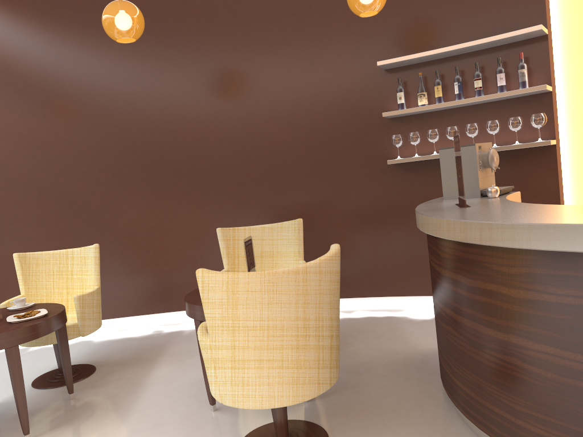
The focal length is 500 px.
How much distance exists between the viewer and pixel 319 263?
2279 millimetres

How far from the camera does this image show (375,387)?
3164mm

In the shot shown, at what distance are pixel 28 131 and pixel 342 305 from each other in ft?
12.1

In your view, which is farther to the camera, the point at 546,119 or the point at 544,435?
the point at 546,119

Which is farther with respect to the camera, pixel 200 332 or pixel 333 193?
pixel 333 193

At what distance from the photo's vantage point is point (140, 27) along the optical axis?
3.64 meters

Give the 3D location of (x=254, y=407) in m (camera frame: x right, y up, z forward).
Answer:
(-0.17, -0.85, 2.28)

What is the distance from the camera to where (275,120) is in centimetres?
501

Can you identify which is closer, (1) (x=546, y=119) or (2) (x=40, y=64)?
(1) (x=546, y=119)

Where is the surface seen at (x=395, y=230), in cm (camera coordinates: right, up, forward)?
(99, -11, 480)

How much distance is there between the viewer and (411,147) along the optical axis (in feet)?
15.2

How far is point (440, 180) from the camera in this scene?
457 centimetres

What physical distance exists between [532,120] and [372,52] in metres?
1.56

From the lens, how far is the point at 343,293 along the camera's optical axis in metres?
5.04

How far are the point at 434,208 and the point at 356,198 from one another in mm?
2058

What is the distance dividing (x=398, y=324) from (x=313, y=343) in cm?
224

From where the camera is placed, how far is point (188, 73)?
5089mm

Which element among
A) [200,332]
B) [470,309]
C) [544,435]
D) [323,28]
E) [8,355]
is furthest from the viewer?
[323,28]

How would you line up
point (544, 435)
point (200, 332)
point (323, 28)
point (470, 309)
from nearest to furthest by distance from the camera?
point (544, 435) < point (470, 309) < point (200, 332) < point (323, 28)

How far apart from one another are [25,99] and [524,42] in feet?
15.5

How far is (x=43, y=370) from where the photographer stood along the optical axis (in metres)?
4.27

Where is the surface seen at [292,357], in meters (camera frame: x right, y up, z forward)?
(0.01, -0.62, 2.25)

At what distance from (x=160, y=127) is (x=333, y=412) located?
135 inches
